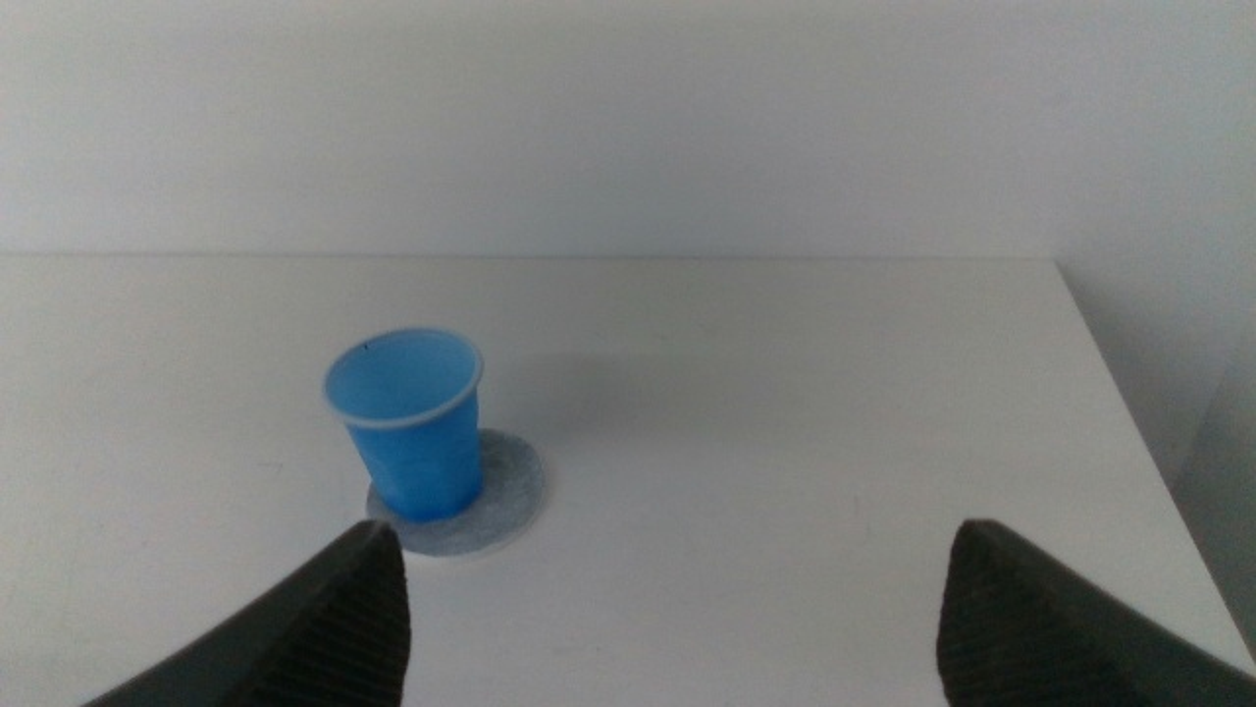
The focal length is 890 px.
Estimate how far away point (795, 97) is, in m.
0.567
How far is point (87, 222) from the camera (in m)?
0.658
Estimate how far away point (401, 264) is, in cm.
63.4
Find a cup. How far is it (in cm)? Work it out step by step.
Location: (403, 380)
Edges: (403, 330), (403, 517)
Apparent size = 517 - 330 = 187 px
Actual size ≈ 9.0 cm
Distance = focal length × actual size / apparent size = 890 × 9.0 / 187 = 42.8 cm
